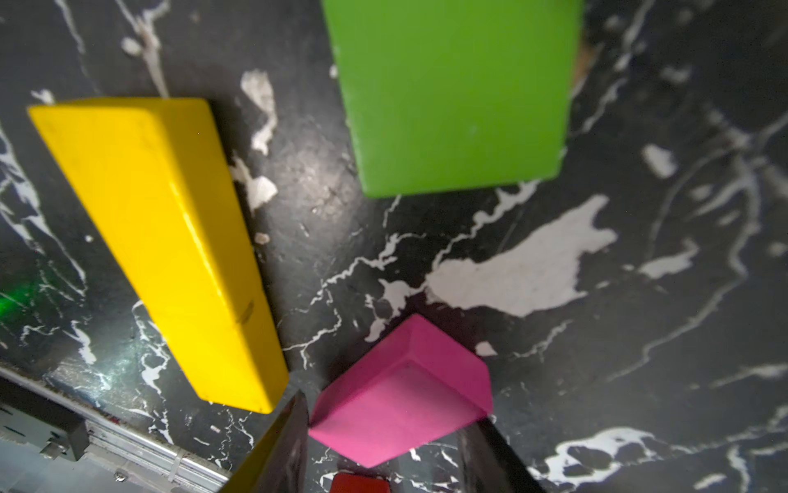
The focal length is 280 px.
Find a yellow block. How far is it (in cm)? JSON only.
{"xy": [138, 155], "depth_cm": 5.2}
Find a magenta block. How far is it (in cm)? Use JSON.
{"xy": [414, 391], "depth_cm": 7.2}
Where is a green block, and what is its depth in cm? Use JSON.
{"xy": [455, 72], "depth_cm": 3.6}
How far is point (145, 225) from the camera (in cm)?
6.1
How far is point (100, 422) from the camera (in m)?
0.180
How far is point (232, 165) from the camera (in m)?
0.066
